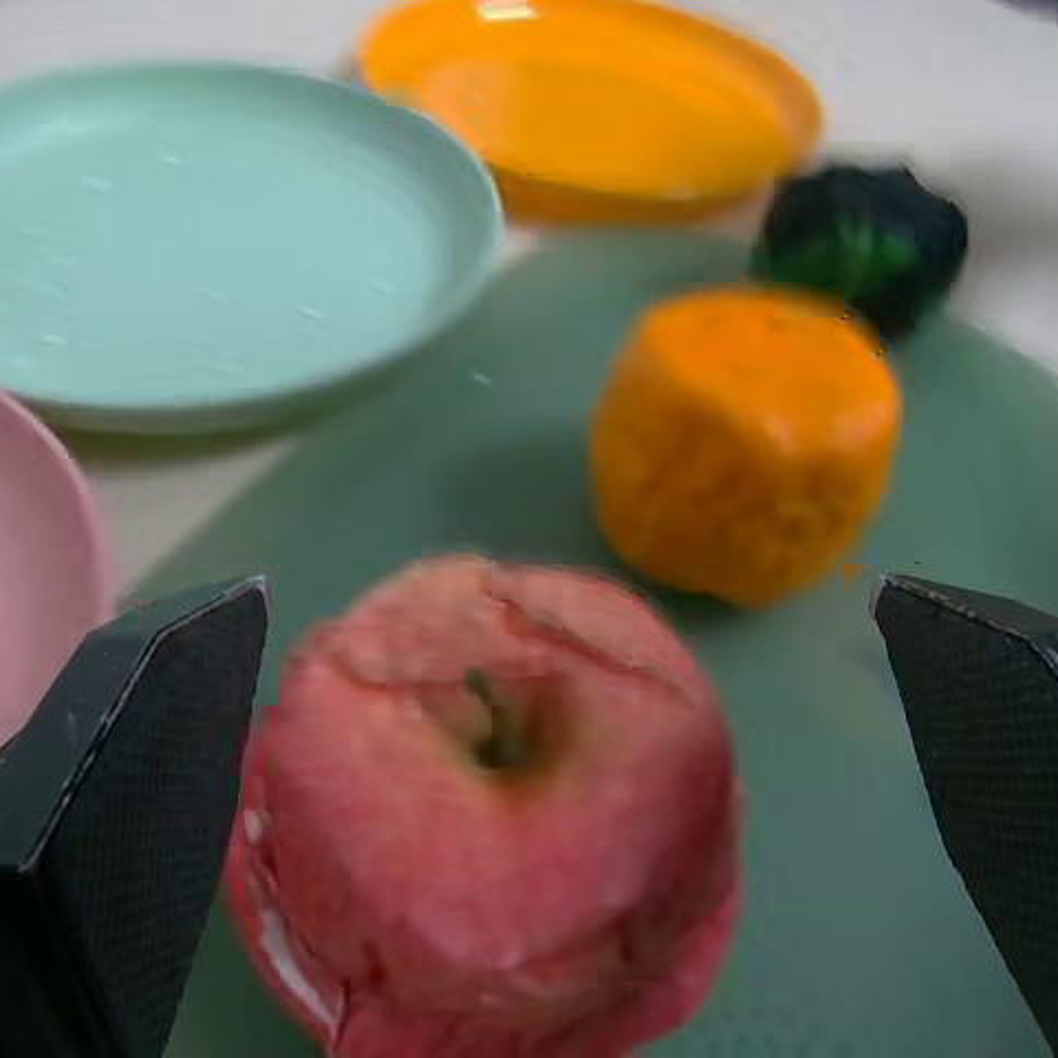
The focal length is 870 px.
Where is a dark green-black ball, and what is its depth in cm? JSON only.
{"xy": [860, 236], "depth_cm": 24.4}
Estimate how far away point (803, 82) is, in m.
0.406
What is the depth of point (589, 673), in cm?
12.0
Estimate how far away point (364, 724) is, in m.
0.115
